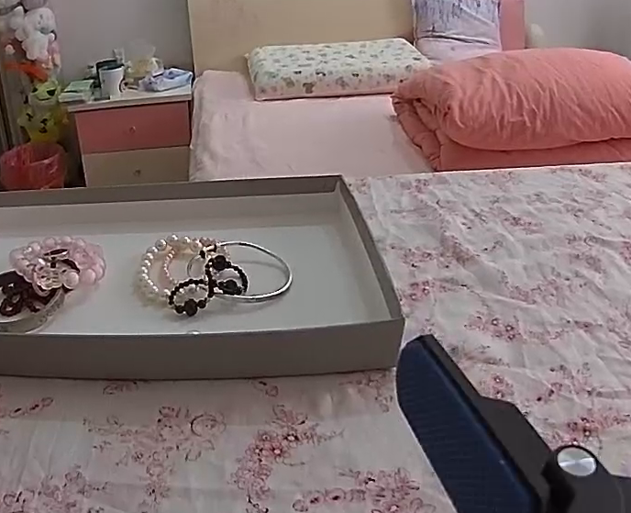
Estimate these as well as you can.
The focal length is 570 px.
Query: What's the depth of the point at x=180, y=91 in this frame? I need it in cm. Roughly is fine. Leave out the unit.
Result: 202
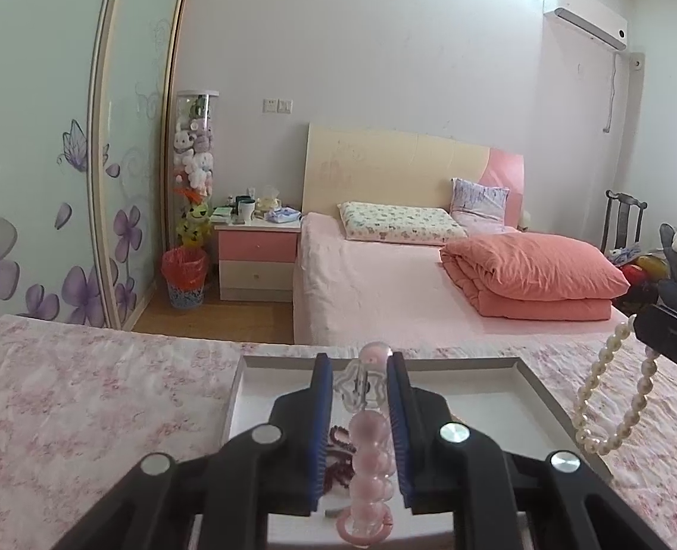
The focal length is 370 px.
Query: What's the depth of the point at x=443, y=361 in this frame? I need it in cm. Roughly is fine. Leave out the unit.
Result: 39
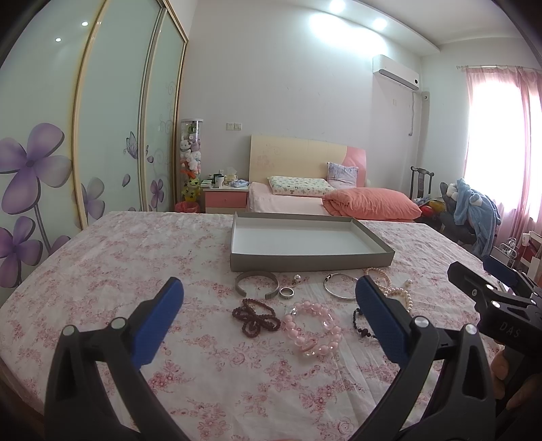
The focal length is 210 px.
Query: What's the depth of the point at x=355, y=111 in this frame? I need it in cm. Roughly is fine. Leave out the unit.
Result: 231
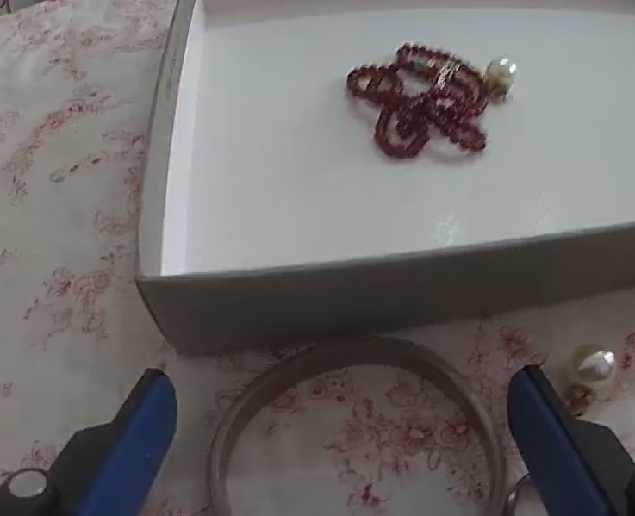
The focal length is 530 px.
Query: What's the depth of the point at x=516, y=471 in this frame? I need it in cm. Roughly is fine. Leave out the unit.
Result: 12
